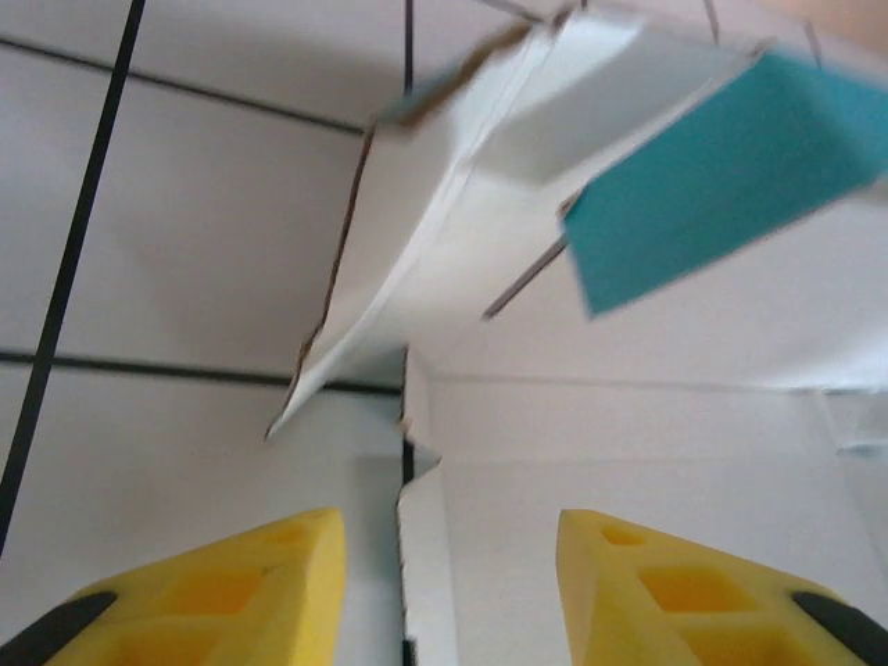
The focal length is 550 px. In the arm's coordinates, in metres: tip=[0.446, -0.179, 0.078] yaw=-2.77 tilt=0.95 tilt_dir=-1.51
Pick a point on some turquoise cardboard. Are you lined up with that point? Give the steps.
Turquoise cardboard: at (791, 138)
Spot straight below the gripper: (350, 553)
Gap right in the picture: about 0.018 m
Gap up in the picture: about 0.041 m
Picture right, in the arm's axes = (cos(yaw), sin(yaw)) = (cos(-2.77), sin(-2.77)) = (-0.932, -0.363)
Picture up, in the arm's axes = (-sin(yaw), cos(yaw)) = (0.363, -0.932)
Move = gap right * picture right + gap up * picture up = 0.018 * (-0.932, -0.363) + 0.041 * (0.363, -0.932) = (-0.002, -0.045) m
Target = tip + move = (0.446, -0.179) + (-0.002, -0.045) = (0.444, -0.224) m
Distance to move = sqrt((-0.002)^2 + (-0.045)^2) = 0.045 m
Lined up (within 0.02 m)? 0.045 >= 0.02, so no
